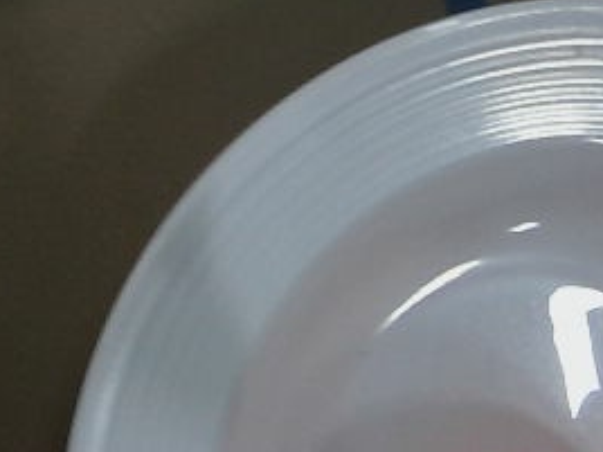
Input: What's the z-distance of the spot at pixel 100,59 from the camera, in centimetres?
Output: 23.3 cm
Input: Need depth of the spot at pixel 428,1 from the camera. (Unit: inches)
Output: 9.7 in
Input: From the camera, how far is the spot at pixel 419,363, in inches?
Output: 9.7 in
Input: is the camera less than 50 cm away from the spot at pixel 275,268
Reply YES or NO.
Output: YES
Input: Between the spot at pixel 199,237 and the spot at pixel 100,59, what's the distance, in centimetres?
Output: 5.1 cm
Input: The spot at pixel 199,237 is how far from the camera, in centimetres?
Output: 21.4 cm
